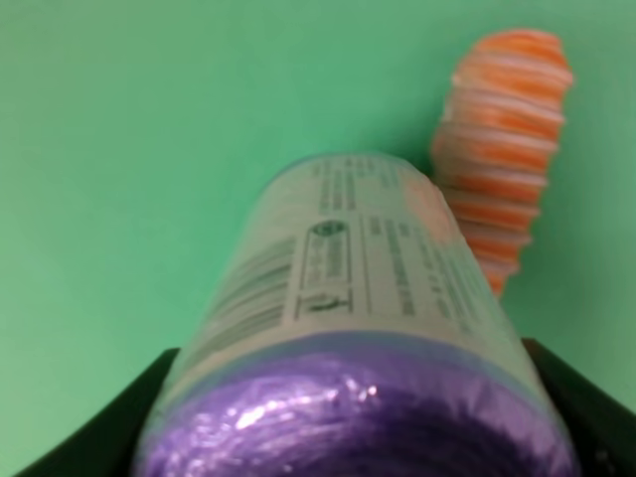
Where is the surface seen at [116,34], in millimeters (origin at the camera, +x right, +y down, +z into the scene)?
(-100, -100, 303)

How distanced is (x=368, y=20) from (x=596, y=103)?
149 millimetres

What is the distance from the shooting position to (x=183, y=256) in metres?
0.330

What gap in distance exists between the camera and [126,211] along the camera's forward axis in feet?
1.047

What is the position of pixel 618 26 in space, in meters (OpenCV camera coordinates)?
(0.176, -0.123, 0.357)

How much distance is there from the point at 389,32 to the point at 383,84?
0.028 m

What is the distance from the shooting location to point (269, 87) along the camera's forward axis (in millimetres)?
323

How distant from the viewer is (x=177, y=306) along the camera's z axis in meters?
0.334

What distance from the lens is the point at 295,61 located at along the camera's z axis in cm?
32.3

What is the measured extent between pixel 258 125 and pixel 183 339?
0.125 metres

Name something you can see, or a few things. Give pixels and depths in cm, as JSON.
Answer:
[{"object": "roll", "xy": [502, 138], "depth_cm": 31.3}]

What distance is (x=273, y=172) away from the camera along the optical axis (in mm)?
331

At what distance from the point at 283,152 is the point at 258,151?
0.045 feet

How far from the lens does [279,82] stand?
1.061 feet

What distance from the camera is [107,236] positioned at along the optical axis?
319mm
